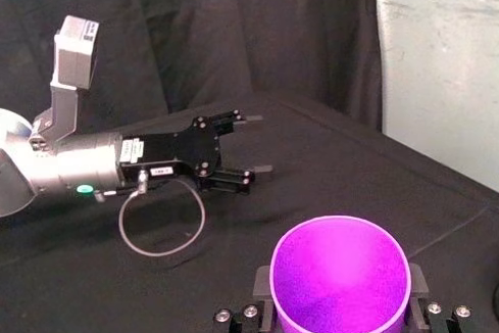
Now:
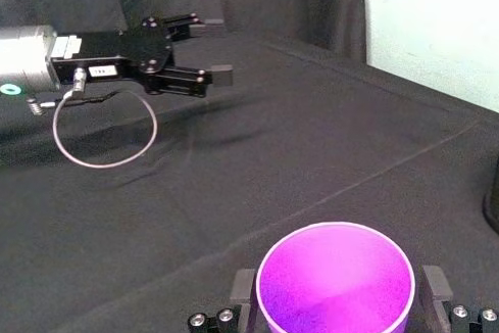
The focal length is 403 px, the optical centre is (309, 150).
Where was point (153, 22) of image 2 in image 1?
[202, 123]
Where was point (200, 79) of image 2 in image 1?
[246, 180]
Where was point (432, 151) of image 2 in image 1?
[447, 239]
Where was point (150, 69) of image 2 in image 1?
[203, 173]
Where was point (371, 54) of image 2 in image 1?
[387, 106]
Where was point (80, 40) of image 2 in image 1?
[142, 143]
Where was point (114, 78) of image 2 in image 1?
[170, 176]
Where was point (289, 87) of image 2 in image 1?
[315, 160]
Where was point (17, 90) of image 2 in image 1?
[90, 189]
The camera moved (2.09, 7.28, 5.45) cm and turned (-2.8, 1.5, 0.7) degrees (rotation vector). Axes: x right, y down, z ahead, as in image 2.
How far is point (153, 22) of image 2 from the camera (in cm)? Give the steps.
In image 1: (202, 123)
Lens distortion: small
Corrected for the turn = (202, 123) rotated by (2.8, -1.5, -0.7) degrees = (190, 104)
Disparity in y = 104 − 22 = 82 px
Pixels from centre = 104 − 150 = -46 px
Depth = (focal length × move down − pixels from centre × move ahead) ÷ disparity = (403 × 7.28 − (-46) × 5.45) ÷ 82 = (2933.84 − (-250.7)) ÷ 82 = 3184.54 ÷ 82 = 38.8 cm
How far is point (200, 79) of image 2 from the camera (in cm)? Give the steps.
In image 1: (246, 180)
Lens distortion: small
Corrected for the turn = (246, 180) rotated by (2.8, -1.5, -0.7) degrees = (236, 161)
Disparity in y = 161 − 79 = 82 px
Pixels from centre = 161 − 150 = 11 px
Depth = (focal length × move down − pixels from centre × move ahead) ÷ disparity = (403 × 7.28 − 11 × 5.45) ÷ 82 = (2933.84 − 59.95) ÷ 82 = 2873.89 ÷ 82 = 35.0 cm
